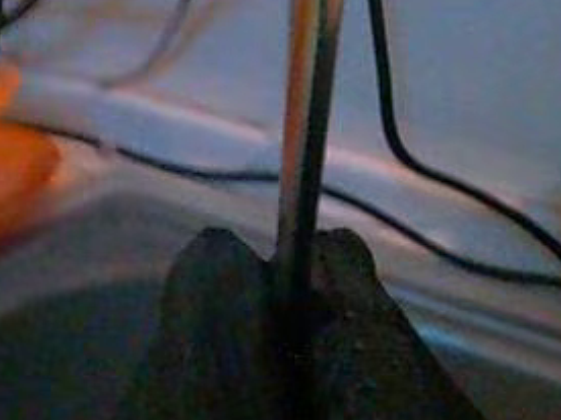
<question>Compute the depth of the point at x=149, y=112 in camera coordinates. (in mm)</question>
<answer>467 millimeters</answer>
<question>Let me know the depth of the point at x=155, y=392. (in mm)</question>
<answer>67 millimeters</answer>
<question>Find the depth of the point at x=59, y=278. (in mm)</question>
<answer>333 millimeters</answer>
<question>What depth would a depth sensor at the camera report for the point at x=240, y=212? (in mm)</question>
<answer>426 millimeters</answer>
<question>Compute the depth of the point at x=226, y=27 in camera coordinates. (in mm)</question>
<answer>440 millimeters</answer>
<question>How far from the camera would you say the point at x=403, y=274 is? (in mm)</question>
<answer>396 millimeters</answer>
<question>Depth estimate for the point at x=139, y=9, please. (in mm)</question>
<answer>452 millimeters</answer>
